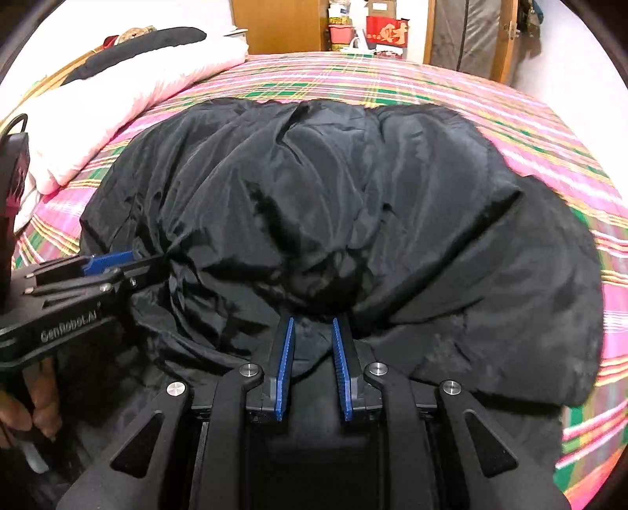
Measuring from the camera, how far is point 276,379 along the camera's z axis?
7.1 cm

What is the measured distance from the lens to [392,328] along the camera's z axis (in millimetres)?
117

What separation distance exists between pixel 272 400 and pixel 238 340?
65mm

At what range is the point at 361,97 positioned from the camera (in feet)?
1.20

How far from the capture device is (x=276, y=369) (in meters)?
0.08

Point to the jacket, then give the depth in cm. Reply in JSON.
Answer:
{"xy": [334, 195], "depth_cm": 11.0}

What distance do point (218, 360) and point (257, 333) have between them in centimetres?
2.6

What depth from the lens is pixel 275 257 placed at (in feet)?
0.39

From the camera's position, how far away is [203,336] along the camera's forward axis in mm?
123

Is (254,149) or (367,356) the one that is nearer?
(367,356)

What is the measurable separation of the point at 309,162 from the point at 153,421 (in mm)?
124

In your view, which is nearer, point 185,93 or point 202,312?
point 202,312

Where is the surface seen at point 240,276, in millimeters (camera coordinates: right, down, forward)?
(-37, 7, 121)

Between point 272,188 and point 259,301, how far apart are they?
0.06m

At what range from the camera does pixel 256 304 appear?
122mm

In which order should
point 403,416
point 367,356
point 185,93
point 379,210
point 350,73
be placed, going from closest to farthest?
point 403,416
point 367,356
point 379,210
point 350,73
point 185,93

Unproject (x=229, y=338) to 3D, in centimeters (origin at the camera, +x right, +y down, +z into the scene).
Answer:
(-4.4, 4.1, 12.1)

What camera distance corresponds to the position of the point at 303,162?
0.11m
